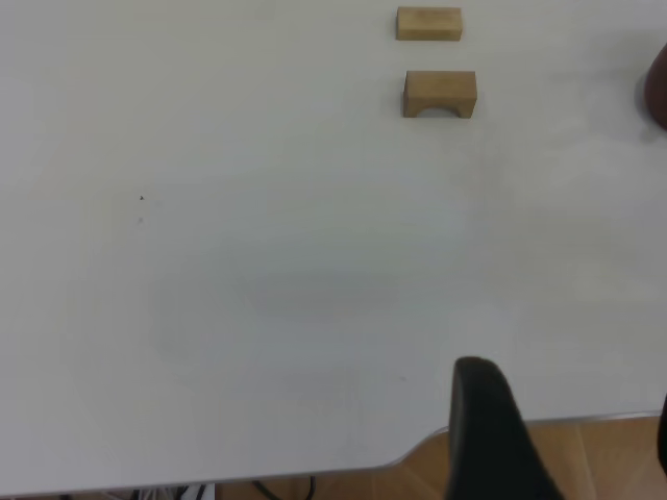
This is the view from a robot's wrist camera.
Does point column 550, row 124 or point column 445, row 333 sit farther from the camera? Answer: I think point column 550, row 124.
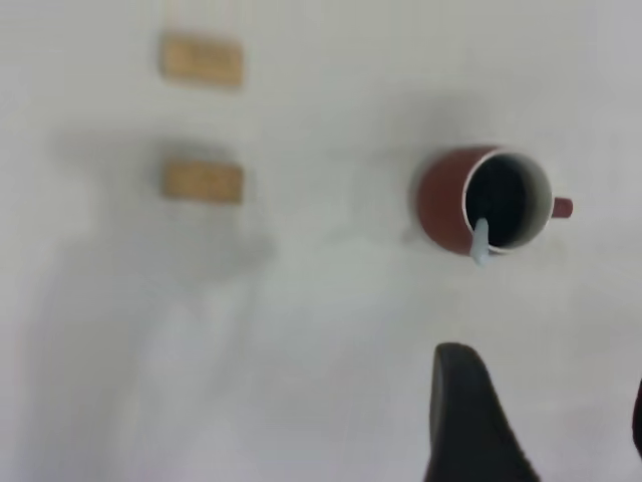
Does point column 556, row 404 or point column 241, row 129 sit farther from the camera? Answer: I think point column 556, row 404.
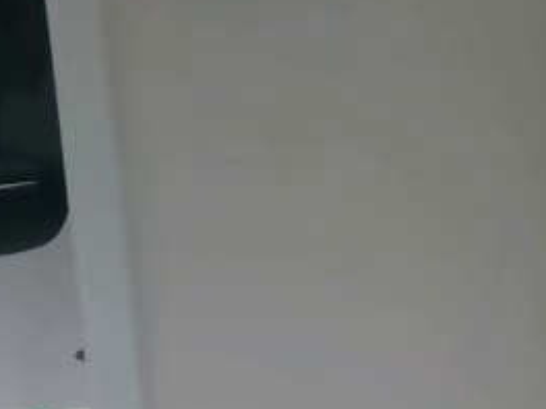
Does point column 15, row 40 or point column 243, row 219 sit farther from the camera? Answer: I think point column 15, row 40.
